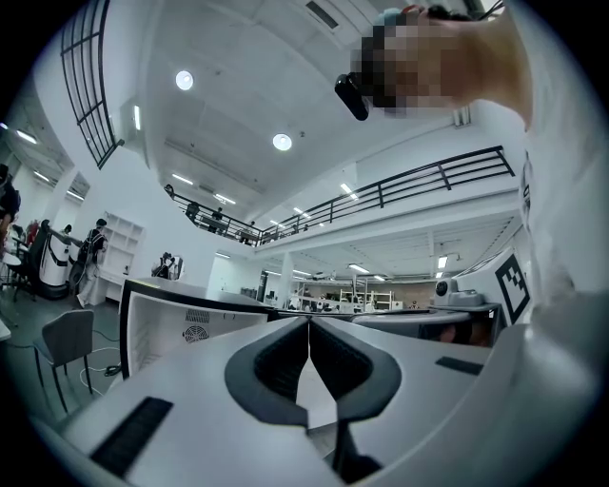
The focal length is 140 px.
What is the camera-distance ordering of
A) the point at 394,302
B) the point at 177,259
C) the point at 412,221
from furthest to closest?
the point at 394,302
the point at 177,259
the point at 412,221

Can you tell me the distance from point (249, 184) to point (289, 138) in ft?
10.345

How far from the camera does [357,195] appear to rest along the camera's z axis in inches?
127.02

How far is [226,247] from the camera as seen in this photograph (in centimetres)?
471.0

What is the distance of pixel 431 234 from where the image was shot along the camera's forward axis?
7.407 ft

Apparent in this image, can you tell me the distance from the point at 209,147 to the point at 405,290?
9610mm

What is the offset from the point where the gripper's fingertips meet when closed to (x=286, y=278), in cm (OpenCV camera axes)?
(-54.5, 86.7, 376.1)

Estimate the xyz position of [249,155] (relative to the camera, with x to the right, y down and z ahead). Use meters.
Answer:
(-1.986, -3.141, 4.384)

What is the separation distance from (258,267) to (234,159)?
173.75 inches

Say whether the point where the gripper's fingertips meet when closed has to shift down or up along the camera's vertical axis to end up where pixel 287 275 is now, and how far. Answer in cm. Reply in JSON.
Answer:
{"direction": "down", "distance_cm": 79.2}

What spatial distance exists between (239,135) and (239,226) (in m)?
3.302

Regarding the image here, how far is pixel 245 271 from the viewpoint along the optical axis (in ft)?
18.522

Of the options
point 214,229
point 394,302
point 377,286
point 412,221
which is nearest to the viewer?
point 412,221

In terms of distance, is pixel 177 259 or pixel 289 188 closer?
pixel 177 259

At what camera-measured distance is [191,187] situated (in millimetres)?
5212

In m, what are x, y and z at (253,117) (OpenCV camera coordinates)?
(-1.480, -3.580, 3.116)

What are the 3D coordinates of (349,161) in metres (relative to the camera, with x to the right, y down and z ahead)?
(1.239, -2.405, 3.698)

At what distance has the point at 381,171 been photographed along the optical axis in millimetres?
2956

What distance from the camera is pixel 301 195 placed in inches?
189.67

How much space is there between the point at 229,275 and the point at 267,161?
455.1cm

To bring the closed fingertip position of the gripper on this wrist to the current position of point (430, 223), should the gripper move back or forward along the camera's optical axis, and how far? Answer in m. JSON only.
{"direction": "forward", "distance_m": 1.666}

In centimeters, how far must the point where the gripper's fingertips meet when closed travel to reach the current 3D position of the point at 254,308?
37.3

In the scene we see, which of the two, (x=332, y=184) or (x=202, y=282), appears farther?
(x=332, y=184)

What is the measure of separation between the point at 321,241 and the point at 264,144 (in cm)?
360.8

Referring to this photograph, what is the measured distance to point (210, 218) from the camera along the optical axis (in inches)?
188.26

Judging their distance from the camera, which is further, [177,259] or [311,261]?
[311,261]

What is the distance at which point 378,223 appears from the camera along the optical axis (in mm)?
2450
